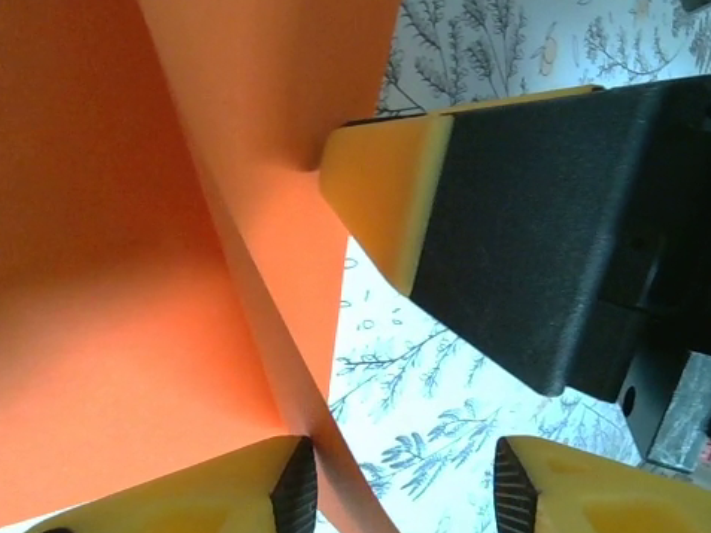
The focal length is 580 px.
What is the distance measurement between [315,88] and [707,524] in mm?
112

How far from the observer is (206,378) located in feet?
0.448

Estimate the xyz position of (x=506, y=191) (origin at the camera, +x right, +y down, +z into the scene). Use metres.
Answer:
(0.026, -0.013, 0.099)

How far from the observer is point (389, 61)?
149 mm

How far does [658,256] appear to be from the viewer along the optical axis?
3.91 inches

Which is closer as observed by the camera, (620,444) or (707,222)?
(707,222)

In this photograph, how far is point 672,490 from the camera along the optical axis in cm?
6.8

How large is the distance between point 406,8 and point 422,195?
7.0cm

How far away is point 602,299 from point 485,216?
0.027 metres

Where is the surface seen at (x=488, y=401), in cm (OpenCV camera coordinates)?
(5.8, 5.9, 25.3)

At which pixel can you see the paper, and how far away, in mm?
(91, 189), 105 mm

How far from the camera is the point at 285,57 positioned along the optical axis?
0.126 m

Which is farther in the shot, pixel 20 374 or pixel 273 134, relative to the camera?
pixel 273 134

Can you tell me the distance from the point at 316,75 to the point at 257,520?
0.324 feet

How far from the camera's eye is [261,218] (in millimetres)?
134

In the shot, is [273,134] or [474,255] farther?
[273,134]

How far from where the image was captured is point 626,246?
0.100m

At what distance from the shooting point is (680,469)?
4.00 inches
